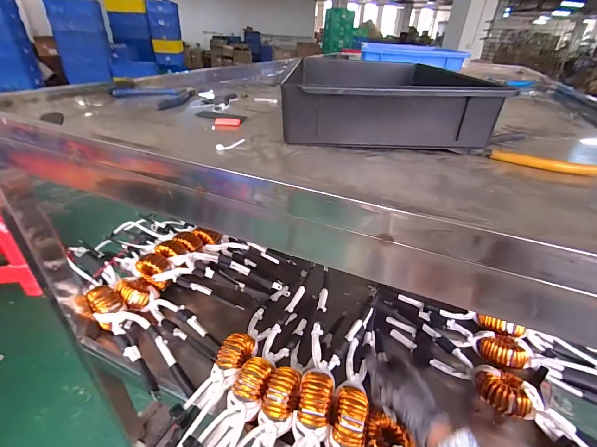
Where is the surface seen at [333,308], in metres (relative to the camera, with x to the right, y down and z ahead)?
(0.074, 0.181, 0.655)

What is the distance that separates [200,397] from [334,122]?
0.396m

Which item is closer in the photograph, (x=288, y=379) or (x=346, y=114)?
(x=346, y=114)

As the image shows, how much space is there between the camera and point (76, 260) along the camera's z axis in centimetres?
63.5

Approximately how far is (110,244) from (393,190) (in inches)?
28.73

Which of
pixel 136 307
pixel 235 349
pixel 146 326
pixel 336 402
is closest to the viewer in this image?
pixel 336 402

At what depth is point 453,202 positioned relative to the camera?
0.243 meters

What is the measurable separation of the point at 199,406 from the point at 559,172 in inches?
19.84

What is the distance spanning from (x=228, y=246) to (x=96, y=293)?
279 millimetres

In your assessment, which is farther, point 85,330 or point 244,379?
point 85,330

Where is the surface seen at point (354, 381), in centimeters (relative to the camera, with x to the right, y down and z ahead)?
(8.1, 22.6, 44.4)

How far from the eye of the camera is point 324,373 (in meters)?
0.447

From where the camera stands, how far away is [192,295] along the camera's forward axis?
0.715m

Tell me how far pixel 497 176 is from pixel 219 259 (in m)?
0.535

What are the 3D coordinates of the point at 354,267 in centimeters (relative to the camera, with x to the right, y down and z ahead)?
(4.2, 3.3, 23.1)

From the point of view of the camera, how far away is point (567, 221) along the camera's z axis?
230 mm

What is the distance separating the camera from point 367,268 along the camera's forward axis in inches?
9.01

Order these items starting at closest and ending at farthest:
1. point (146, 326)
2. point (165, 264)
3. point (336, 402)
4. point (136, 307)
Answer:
point (336, 402) → point (146, 326) → point (136, 307) → point (165, 264)

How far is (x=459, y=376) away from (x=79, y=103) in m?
0.725

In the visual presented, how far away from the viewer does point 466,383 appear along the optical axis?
51.8 centimetres

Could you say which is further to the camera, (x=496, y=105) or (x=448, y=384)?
(x=448, y=384)

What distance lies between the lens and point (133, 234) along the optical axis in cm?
75.3

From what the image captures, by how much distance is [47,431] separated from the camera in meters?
1.177
